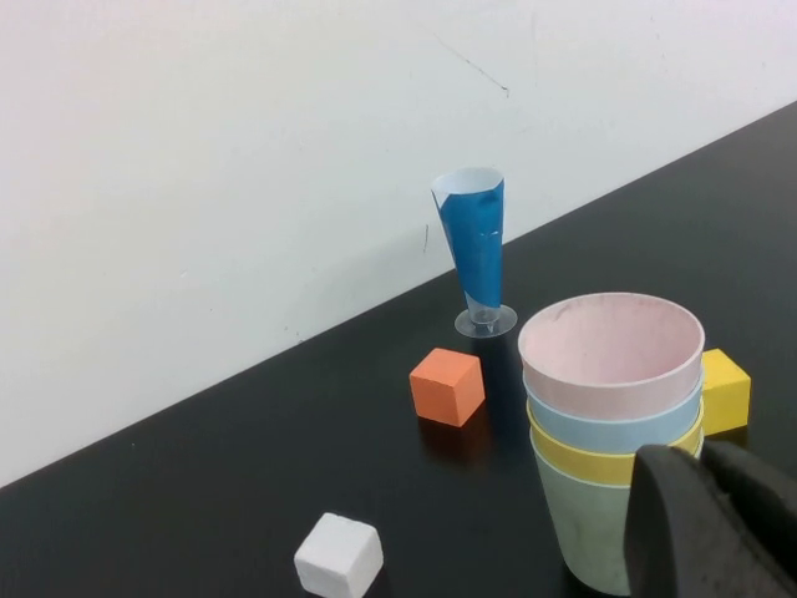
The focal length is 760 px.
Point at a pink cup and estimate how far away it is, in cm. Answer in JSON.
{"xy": [607, 355], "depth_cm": 36.1}
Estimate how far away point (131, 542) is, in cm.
46.9
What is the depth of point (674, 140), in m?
0.827
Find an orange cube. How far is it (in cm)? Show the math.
Location: (446, 385)
Edges: (410, 378), (484, 396)
Apparent size = √((484 - 410)² + (396 - 378)²) = 76 px
Actual size ≈ 5.4 cm
Depth = focal length × actual size / apparent size = 760 × 5.4 / 76 = 54.0 cm
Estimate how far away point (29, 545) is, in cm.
48.3
